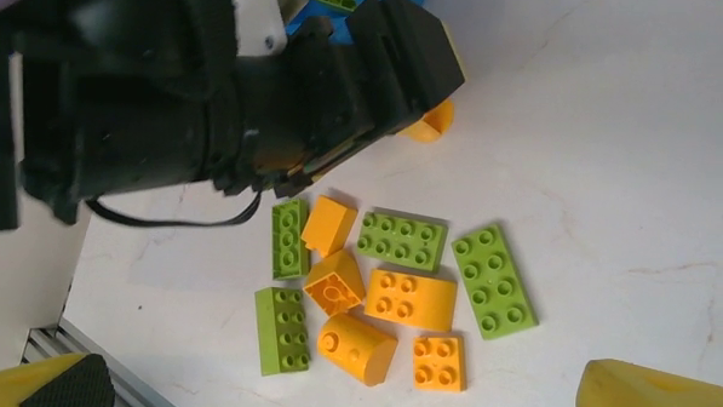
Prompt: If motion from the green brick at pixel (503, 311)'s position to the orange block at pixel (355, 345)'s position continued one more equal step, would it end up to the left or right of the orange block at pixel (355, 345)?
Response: left

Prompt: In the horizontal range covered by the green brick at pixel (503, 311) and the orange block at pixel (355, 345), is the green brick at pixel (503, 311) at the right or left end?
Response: right

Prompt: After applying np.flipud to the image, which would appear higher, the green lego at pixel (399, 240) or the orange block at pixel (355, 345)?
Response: the orange block

